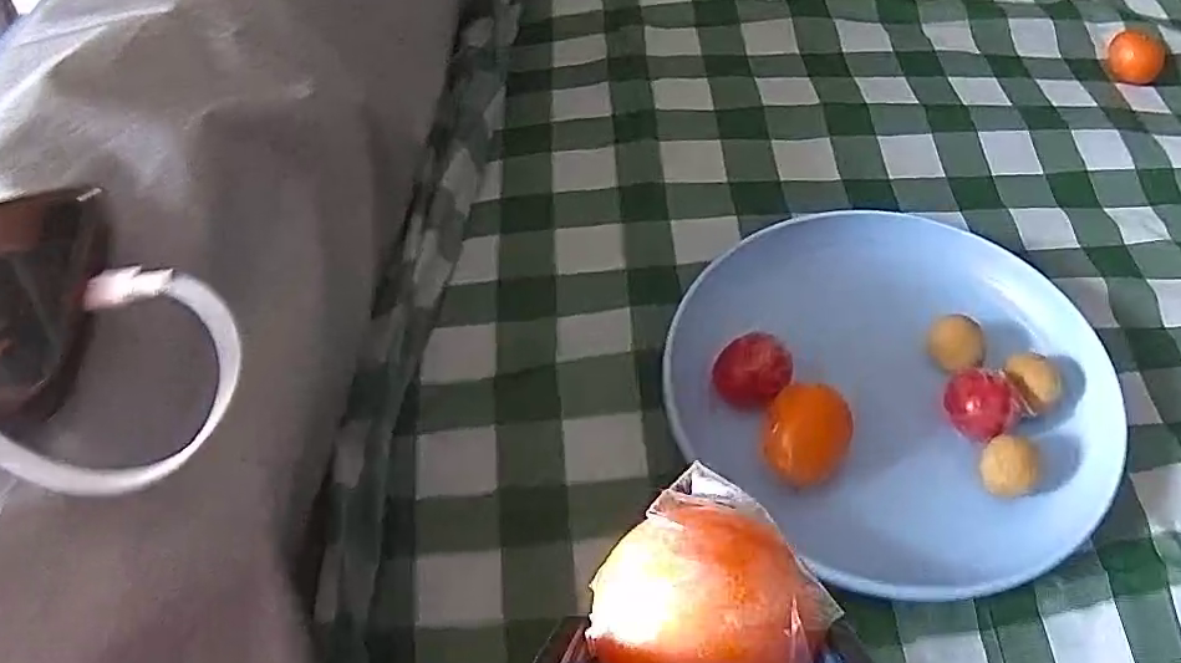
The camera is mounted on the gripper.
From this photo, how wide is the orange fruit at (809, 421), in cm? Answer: about 3.6cm
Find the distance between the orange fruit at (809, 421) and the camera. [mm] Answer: about 355mm
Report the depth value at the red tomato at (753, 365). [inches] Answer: about 14.8in
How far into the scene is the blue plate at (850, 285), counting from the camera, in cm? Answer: about 42.5cm
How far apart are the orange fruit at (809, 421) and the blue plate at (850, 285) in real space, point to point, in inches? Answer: about 3.8in
